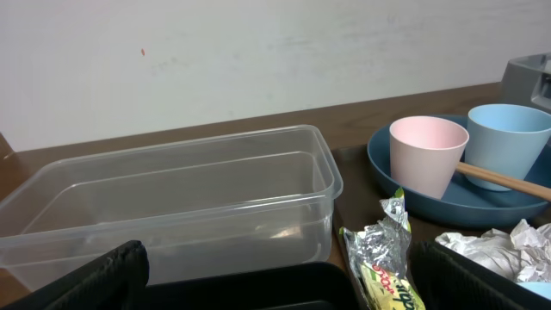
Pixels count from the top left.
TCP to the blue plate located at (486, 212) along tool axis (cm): 13
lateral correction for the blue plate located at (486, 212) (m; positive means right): 0.19
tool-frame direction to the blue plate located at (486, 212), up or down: down
